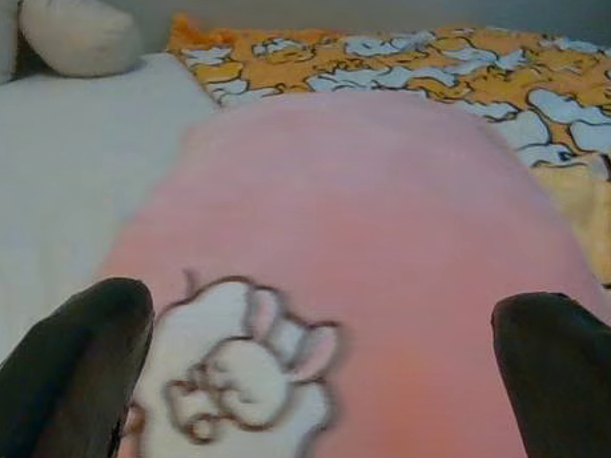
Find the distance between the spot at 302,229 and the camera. 23.0 cm
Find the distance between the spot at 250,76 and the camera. 92.5 cm
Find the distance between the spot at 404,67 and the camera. 96.7 cm
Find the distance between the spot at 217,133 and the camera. 33.8 cm
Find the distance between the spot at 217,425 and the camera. 16.5 cm
